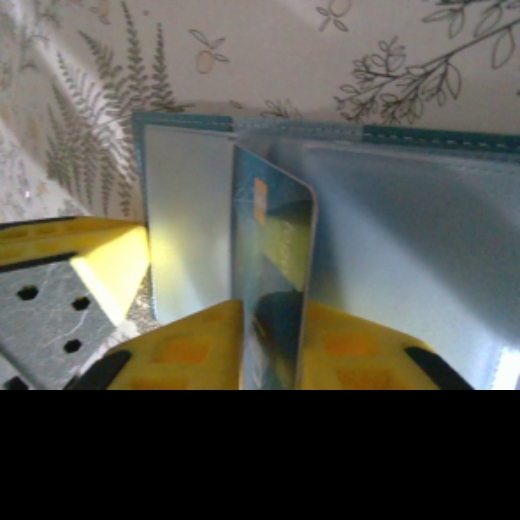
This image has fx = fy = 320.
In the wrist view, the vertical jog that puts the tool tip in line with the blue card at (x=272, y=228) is 1.1in up.
